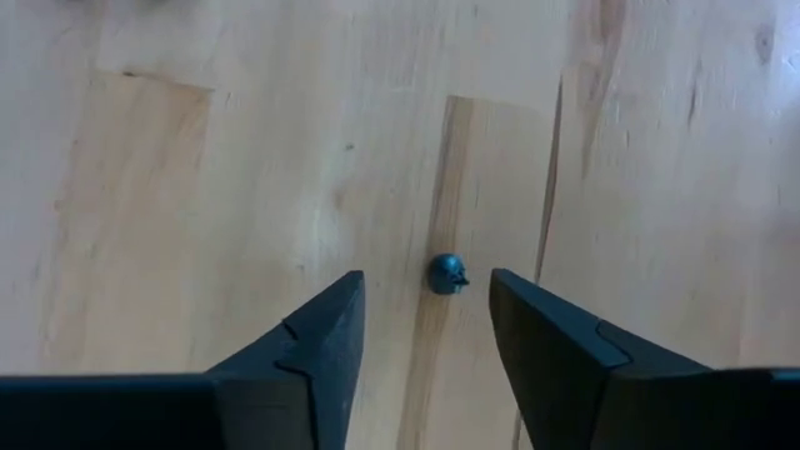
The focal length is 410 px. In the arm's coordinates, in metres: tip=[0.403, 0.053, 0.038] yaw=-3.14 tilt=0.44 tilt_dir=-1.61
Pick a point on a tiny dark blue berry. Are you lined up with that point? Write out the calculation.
Tiny dark blue berry: at (446, 271)
Going straight down, the gripper lands at: (424, 280)
Gap right in the picture ≈ 0.008 m
Gap up in the picture ≈ 0.003 m
Picture right, in the arm's axes = (cos(yaw), sin(yaw)) = (cos(-3.14), sin(-3.14)) = (-1.000, -0.002)
Picture up, in the arm's axes = (-sin(yaw), cos(yaw)) = (0.002, -1.000)
Move = gap right × picture right + gap up × picture up = 0.008 × (-1.000, -0.002) + 0.003 × (0.002, -1.000) = (-0.008, -0.003) m
Target = tip + move = (0.403, 0.053) + (-0.008, -0.003) = (0.395, 0.050) m
Distance to move = √((-0.008)² + (-0.003)²) = 0.009 m
Lined up (within 0.02 m)? 0.009 < 0.02, so yes
